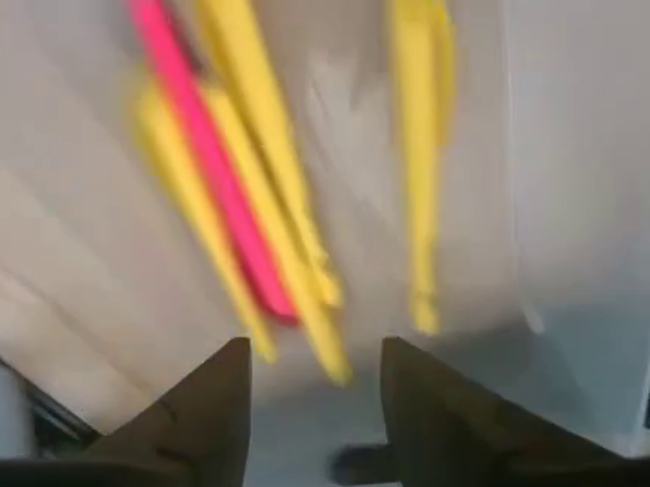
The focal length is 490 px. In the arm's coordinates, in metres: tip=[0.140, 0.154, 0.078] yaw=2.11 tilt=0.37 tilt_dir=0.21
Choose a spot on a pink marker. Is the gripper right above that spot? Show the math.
Pink marker: pixel (207, 161)
Where the gripper would land: (333, 170)
Gap right in the picture ≈ -0.044 m
Gap up in the picture ≈ 0.005 m
Picture right, in the arm's axes = (cos(yaw), sin(yaw)) = (cos(2.11), sin(2.11)) = (-0.513, 0.858)
Picture up, in the arm's axes = (-sin(yaw), cos(yaw)) = (-0.858, -0.513)
Move = gap right × picture right + gap up × picture up = -0.044 × (-0.513, 0.858) + 0.005 × (-0.858, -0.513) = (0.018, -0.040) m
Goal = tip + move = (0.140, 0.154) + (0.018, -0.040) = (0.158, 0.114) m
Length of the move = √(0.018² + (-0.040)²) = 0.044 m
Lined up (within 0.02 m)? 0.044 ≥ 0.02, so no
